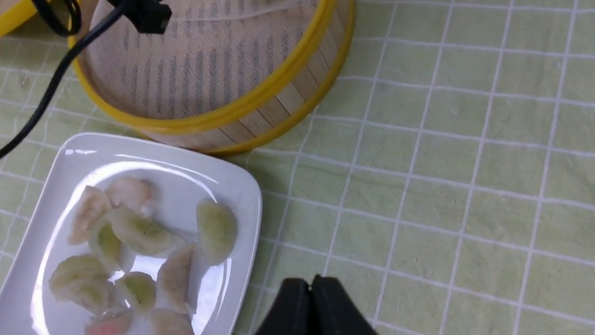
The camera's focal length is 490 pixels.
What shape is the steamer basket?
The steamer basket is round.
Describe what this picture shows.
A white plate of green and pinkish dumplings sits beside a round steamer basket on a green checked tablecloth, with dark gripper parts at the edges of the view.
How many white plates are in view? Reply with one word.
One
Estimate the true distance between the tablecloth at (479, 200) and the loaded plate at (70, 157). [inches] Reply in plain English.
The distance separating the tablecloth at (479, 200) and the loaded plate at (70, 157) is roughly 15.0 in.
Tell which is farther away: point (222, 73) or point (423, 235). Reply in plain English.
Of the pair point (222, 73) and point (423, 235), the one farther out is point (222, 73).
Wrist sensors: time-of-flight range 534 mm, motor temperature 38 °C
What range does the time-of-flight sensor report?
The time-of-flight sensor reports 534 mm.
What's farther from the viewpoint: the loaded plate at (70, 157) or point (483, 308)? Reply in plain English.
Of the loaded plate at (70, 157) and point (483, 308), the camera is farther from the loaded plate at (70, 157).
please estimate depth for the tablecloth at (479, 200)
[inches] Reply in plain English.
The tablecloth at (479, 200) sits 14.9 in from the camera.
